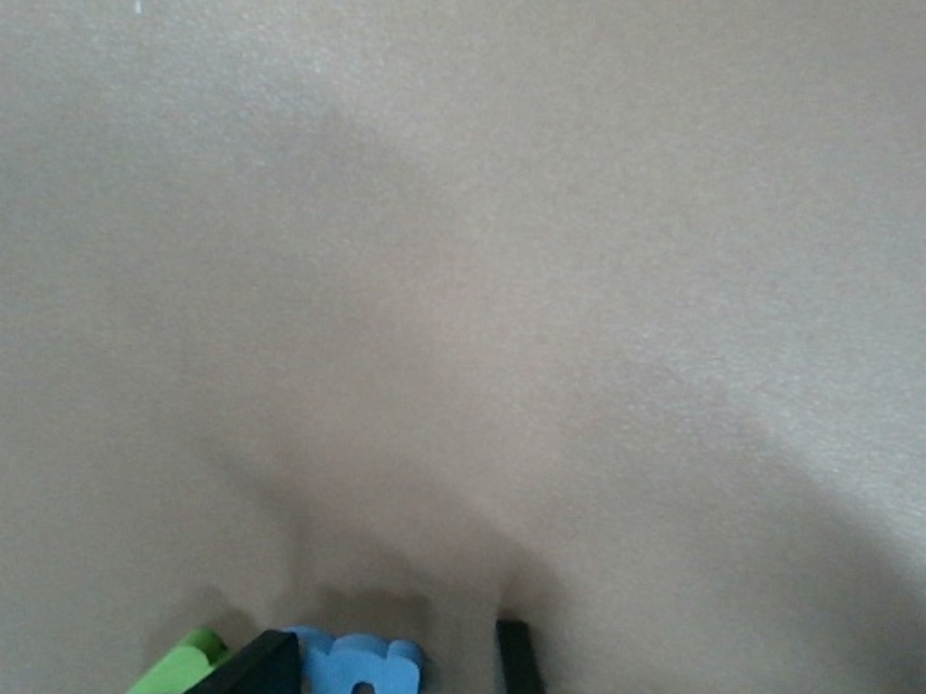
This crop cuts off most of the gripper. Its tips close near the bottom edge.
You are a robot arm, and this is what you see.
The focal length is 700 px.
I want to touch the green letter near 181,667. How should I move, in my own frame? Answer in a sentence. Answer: Measured from the fingertips in the gripper frame, the green letter near 181,667 lies 40 mm to the left, 13 mm up and 21 mm back.
